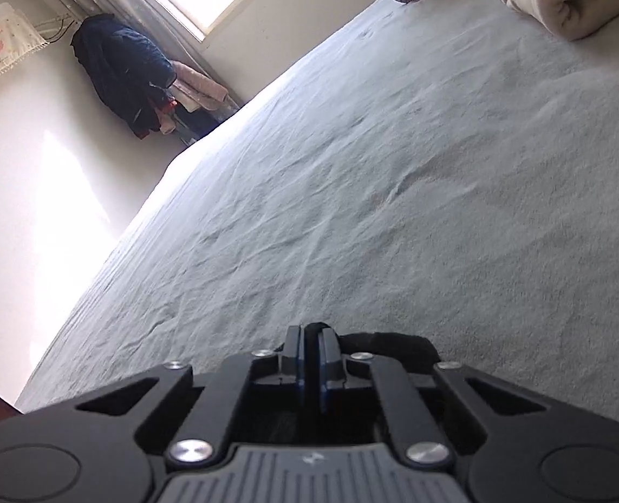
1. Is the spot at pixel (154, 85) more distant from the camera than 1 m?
yes
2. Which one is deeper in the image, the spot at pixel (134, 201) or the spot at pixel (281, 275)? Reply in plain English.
The spot at pixel (134, 201) lies farther out.
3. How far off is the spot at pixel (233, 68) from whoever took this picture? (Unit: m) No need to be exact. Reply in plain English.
Depth: 2.5 m.
